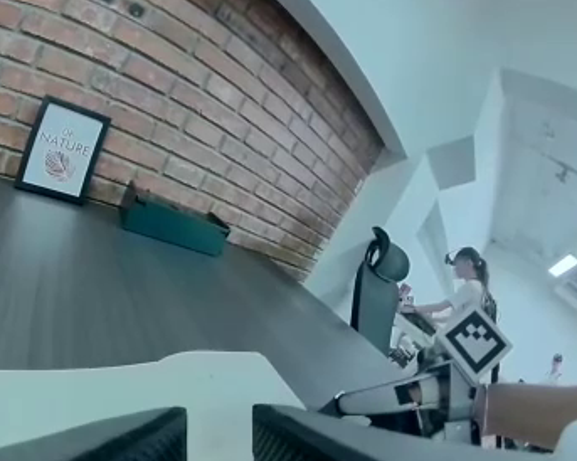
For this photo, is the surface at column 411, row 418 or the surface at column 229, row 61 closer to the camera?
the surface at column 411, row 418
Am I right that the surface at column 424, row 165 is closer to the camera than the surface at column 21, row 431, or not? True or false?
false
What's the depth of the surface at column 27, row 253 in this frame? In meters, please.
approx. 0.200 m
Let me know the depth of the surface at column 328, row 123. In meters, please.
approx. 0.932 m
Tell me the distance from the viewpoint to the surface at column 379, row 170. In meters, please.
approx. 1.205 m
Please determine how far apart the surface at column 379, row 170 and the surface at column 424, row 165 are. In meters, please.
approx. 0.208 m
